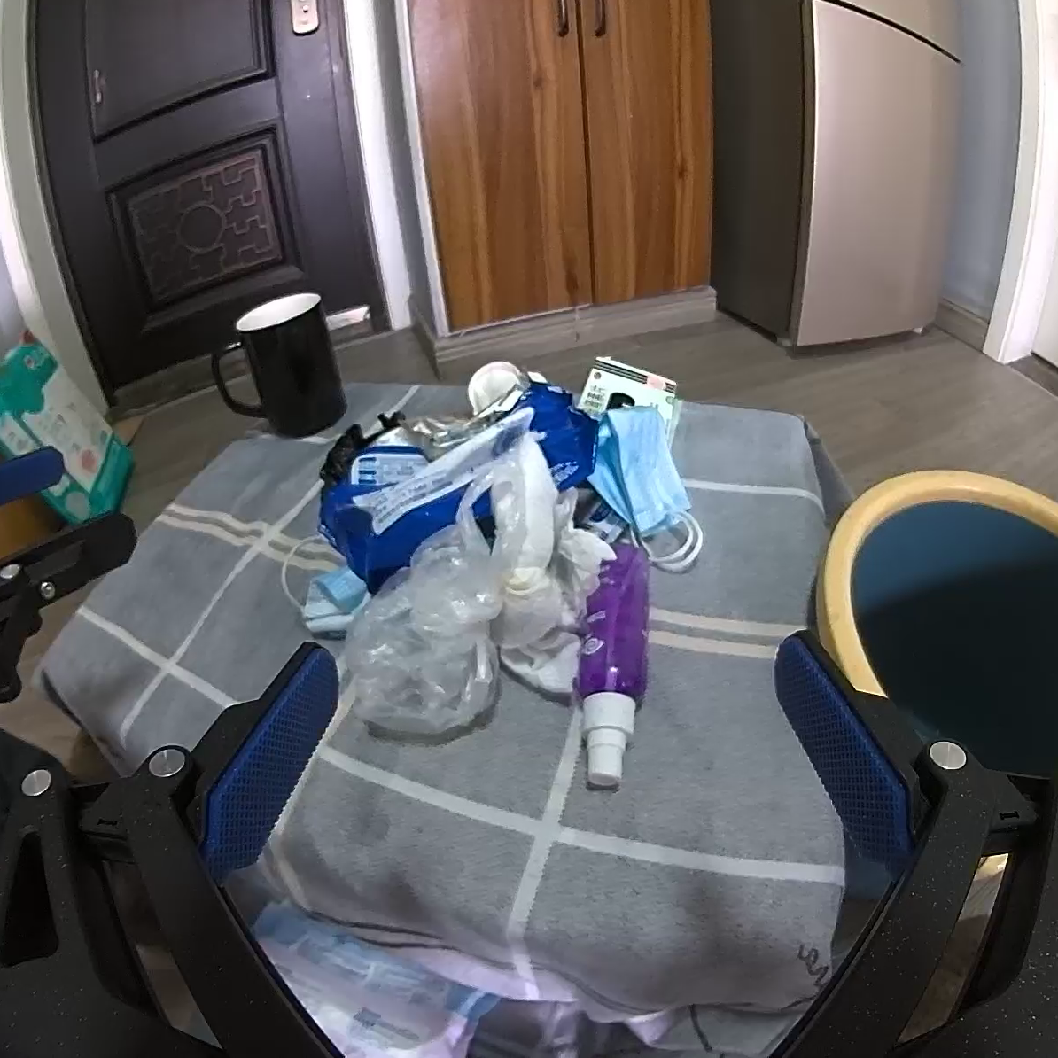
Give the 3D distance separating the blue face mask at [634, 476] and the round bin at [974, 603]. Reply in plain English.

A straight line from the blue face mask at [634, 476] to the round bin at [974, 603] would be 29.3 cm long.

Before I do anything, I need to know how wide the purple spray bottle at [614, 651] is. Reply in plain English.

The width across the purple spray bottle at [614, 651] works out to 3.0 cm.

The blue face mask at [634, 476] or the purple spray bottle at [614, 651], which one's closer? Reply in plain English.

Of the two, the purple spray bottle at [614, 651] and the blue face mask at [634, 476], the one nearest the camera is the purple spray bottle.

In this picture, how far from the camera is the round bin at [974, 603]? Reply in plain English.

Along the camera's viewing axis, the round bin at [974, 603] is 32.7 cm out.

